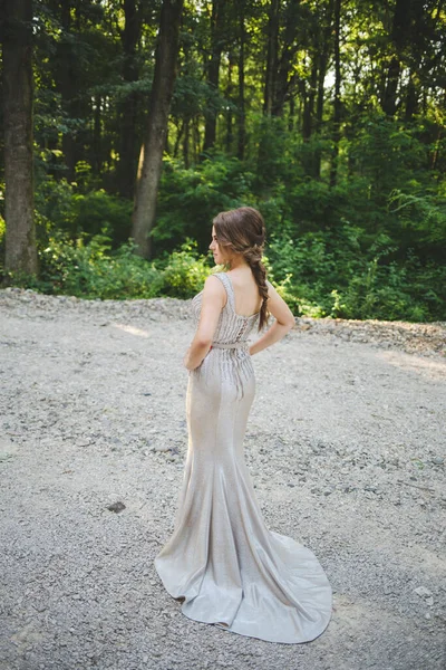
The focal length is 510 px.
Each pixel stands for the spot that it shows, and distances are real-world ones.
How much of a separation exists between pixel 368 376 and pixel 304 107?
81.2 feet

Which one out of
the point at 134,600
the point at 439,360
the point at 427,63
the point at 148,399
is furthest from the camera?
the point at 427,63

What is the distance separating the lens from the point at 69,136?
1777 cm

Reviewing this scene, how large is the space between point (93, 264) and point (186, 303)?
3.19m

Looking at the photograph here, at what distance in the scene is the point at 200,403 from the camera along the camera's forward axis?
3.07 metres

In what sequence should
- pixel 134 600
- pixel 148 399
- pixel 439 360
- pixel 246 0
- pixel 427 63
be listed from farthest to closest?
pixel 246 0 → pixel 427 63 → pixel 439 360 → pixel 148 399 → pixel 134 600

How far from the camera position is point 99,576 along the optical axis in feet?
10.8

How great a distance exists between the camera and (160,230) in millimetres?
14328

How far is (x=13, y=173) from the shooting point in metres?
11.0

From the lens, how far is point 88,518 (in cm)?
391

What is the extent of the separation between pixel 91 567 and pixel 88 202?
47.7ft

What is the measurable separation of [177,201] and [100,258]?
3.42 meters

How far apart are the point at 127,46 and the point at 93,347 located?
1529 cm

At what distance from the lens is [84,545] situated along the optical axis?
3.60m

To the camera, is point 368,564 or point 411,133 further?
point 411,133

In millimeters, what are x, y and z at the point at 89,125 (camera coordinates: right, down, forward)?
(-5707, -8955, 21672)

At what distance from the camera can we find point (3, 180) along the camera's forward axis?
12.2 m

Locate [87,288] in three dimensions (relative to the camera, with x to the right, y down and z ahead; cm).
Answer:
(-311, -106, 1163)

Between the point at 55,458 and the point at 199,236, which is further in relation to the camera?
the point at 199,236

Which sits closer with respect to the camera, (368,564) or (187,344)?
(368,564)

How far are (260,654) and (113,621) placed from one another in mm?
865

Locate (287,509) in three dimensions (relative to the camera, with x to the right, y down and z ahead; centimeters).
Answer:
(53, 144, 417)

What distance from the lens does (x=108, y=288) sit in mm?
11320
